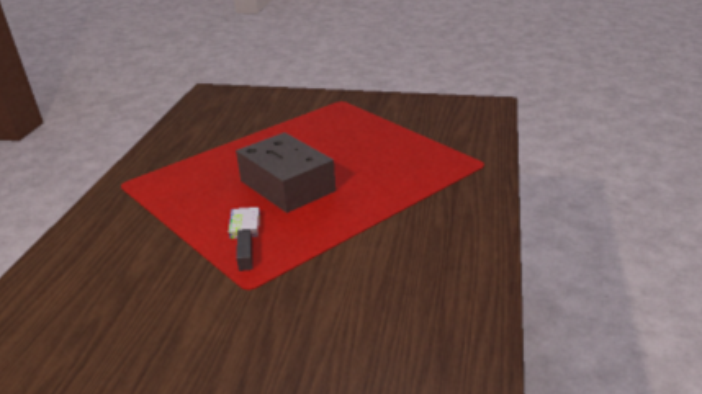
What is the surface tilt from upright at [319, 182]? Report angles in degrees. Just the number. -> 0
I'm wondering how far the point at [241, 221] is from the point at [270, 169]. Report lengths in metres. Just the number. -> 0.085
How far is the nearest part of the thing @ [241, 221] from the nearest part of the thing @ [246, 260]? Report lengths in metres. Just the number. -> 0.009
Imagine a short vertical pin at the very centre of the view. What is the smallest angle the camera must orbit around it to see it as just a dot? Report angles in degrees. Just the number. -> 59
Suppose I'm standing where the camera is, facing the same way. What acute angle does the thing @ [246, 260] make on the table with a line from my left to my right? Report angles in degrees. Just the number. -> 83
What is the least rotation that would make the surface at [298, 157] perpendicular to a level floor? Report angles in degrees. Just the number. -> 89
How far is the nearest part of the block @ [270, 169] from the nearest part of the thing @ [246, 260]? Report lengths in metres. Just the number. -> 0.074
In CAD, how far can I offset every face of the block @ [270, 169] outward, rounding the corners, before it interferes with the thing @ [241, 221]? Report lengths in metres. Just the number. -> 0.029
